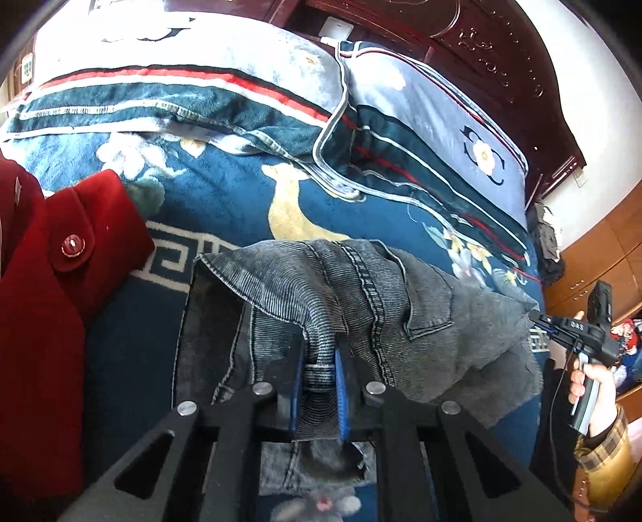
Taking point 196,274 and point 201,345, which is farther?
point 196,274

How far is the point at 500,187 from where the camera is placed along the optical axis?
471 mm

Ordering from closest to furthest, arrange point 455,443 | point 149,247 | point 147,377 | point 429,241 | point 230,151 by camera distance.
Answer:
point 455,443, point 147,377, point 149,247, point 230,151, point 429,241

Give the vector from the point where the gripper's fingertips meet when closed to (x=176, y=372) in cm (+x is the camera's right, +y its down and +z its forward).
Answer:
(-10.6, 3.8, 2.4)

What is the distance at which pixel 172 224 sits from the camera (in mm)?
211

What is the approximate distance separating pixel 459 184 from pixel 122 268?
57.8cm

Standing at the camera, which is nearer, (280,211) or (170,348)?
(170,348)

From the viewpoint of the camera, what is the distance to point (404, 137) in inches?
14.23

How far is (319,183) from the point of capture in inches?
12.72

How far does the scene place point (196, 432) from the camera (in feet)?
0.178

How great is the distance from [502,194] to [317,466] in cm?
67.7

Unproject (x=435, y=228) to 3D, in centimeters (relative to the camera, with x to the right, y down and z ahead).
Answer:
(21.9, -8.8, 41.2)

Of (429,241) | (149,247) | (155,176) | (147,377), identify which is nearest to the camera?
(147,377)

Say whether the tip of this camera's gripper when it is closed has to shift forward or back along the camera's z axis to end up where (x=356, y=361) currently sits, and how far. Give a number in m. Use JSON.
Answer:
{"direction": "back", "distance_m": 0.038}

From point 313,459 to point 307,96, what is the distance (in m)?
0.392

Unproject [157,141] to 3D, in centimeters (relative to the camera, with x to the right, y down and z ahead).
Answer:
(-21.7, -18.4, 24.7)

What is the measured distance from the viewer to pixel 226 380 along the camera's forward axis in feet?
0.525

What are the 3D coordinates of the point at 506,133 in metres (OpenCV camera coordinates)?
(0.622, -0.469, 0.525)

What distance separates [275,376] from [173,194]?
0.237 metres

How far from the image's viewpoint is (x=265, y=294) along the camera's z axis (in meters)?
0.127

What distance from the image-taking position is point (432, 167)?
402 mm

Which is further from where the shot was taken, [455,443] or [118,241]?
[118,241]

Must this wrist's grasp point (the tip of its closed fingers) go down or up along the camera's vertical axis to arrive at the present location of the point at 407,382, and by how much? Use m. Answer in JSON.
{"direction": "down", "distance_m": 0.039}

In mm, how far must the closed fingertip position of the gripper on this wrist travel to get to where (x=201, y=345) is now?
100

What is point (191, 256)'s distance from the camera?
205 millimetres

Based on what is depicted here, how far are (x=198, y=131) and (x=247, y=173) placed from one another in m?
0.096

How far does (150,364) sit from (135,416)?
4.5cm
